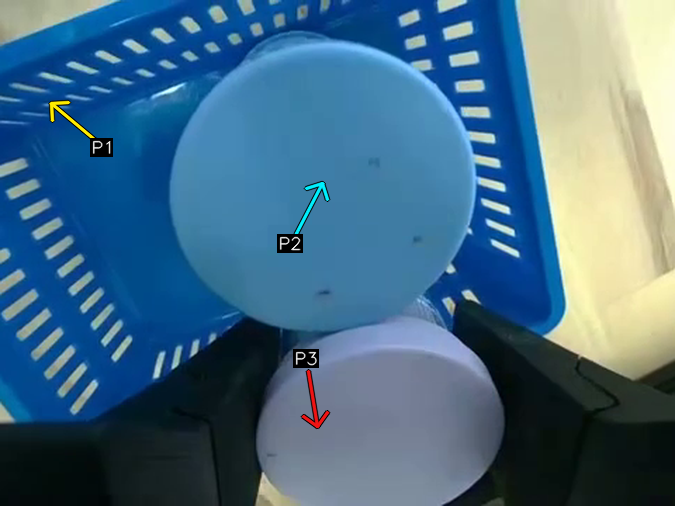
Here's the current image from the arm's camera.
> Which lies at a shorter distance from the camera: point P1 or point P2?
point P2
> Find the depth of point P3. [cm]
7.6
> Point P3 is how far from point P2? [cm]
4.1
